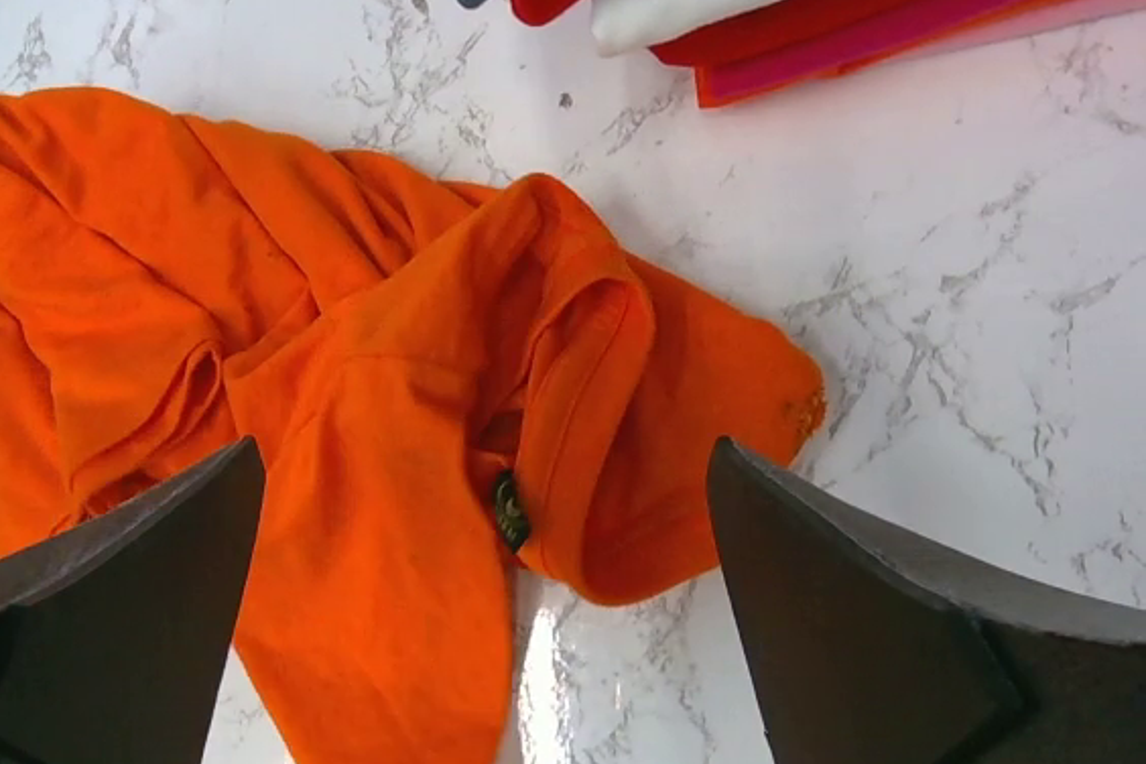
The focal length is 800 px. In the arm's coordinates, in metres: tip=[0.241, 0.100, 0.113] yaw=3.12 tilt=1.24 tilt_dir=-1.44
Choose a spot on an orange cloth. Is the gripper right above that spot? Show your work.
Orange cloth: at (185, 285)
Going straight down, the gripper lands at: (585, 509)
Error right in the picture ~ -0.170 m
Error up in the picture ~ 0.103 m
Picture right, in the arm's axes = (cos(yaw), sin(yaw)) = (cos(3.12), sin(3.12)) = (-1.000, 0.022)
Picture up, in the arm's axes = (-sin(yaw), cos(yaw)) = (-0.022, -1.000)
Move = error right * picture right + error up * picture up = -0.170 * (-1.000, 0.022) + 0.103 * (-0.022, -1.000) = (0.168, -0.107) m
Target = tip + move = (0.241, 0.100) + (0.168, -0.107) = (0.409, -0.007) m
Length of the move = sqrt(0.168**2 + (-0.107)**2) = 0.199 m
Lined up (within 0.02 m)? 0.199 >= 0.02, so no
